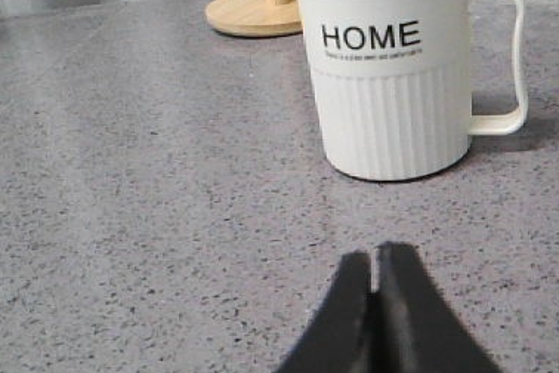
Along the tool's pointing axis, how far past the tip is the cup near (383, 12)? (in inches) approximately 7.1 in
